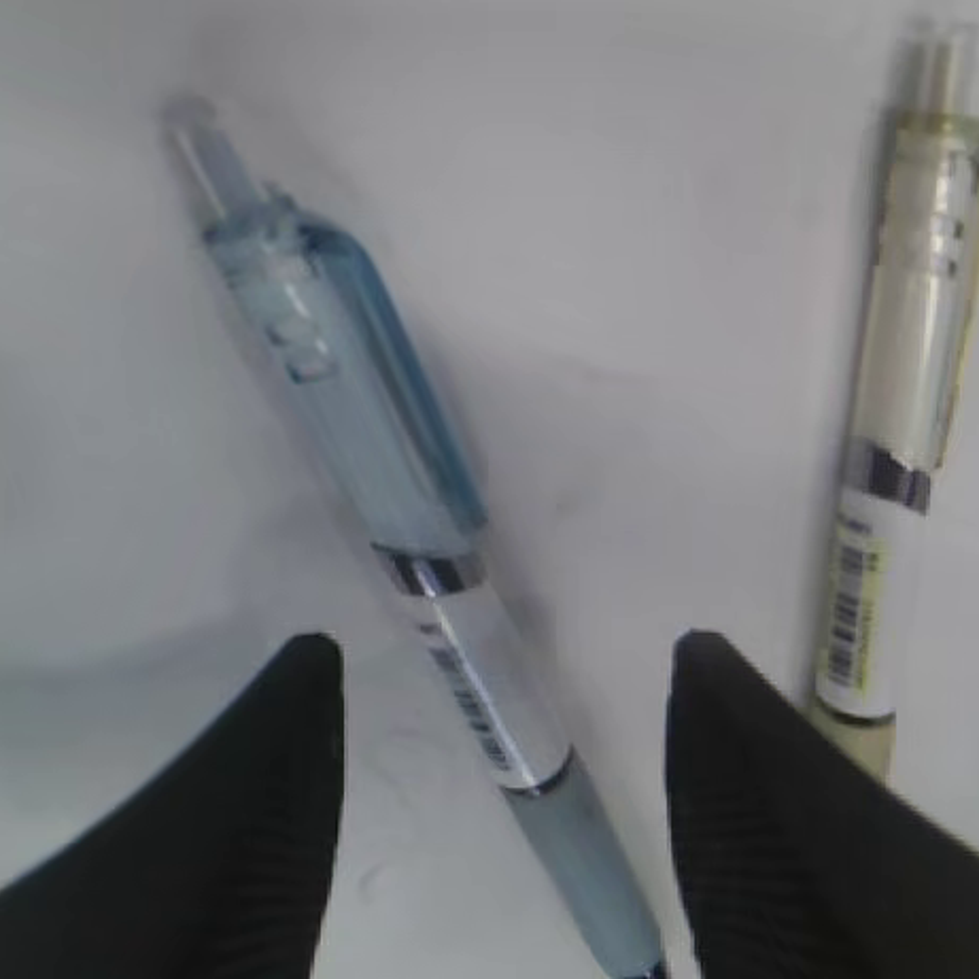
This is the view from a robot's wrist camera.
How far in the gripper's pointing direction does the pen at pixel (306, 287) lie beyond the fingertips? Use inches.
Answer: 0.5 inches
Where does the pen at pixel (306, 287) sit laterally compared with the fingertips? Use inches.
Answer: left 0.9 inches
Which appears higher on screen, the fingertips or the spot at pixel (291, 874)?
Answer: the fingertips
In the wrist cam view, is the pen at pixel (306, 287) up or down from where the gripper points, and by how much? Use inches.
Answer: up 1.8 inches
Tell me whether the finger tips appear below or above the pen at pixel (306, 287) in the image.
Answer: below
